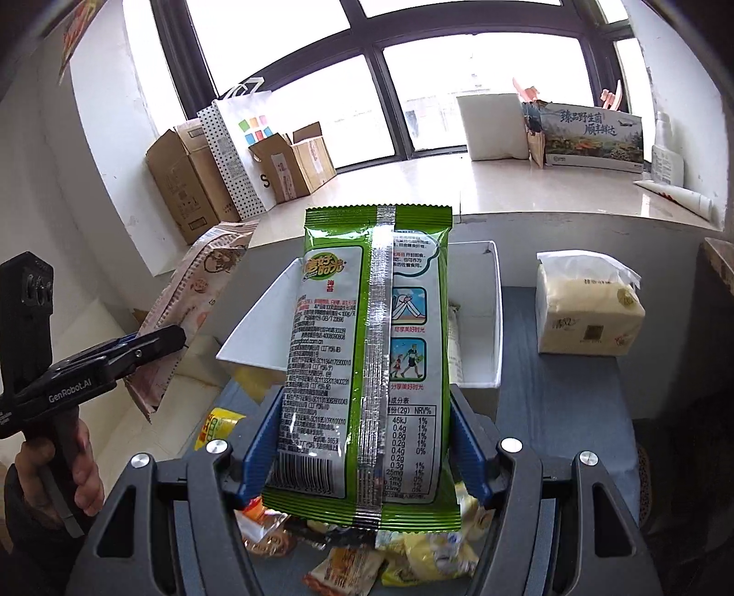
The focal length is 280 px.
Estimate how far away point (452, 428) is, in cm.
9.3
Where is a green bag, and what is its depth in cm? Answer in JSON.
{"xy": [363, 441], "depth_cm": 8.9}
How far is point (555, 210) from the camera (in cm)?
30.6
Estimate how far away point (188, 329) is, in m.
0.174
